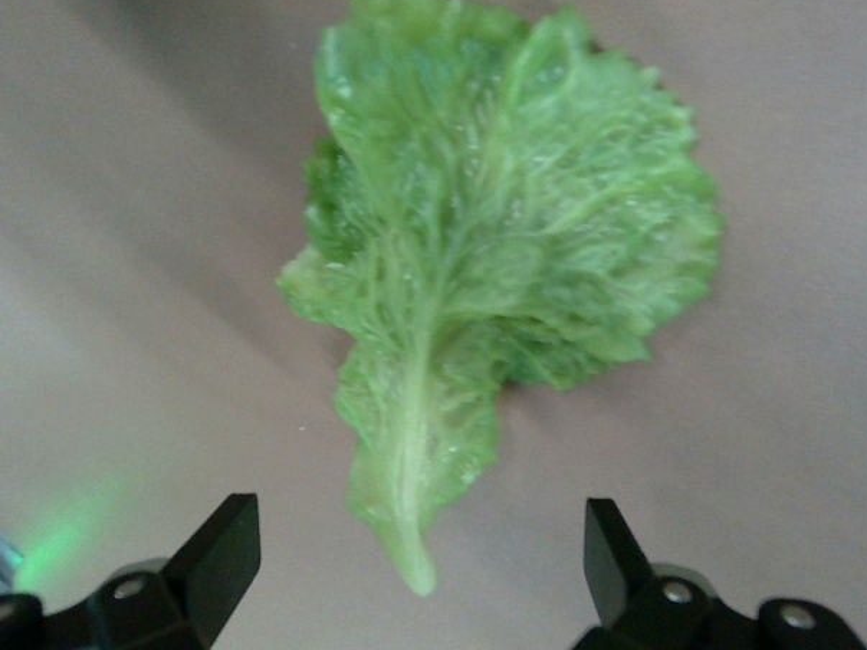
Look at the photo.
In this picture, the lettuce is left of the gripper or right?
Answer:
right
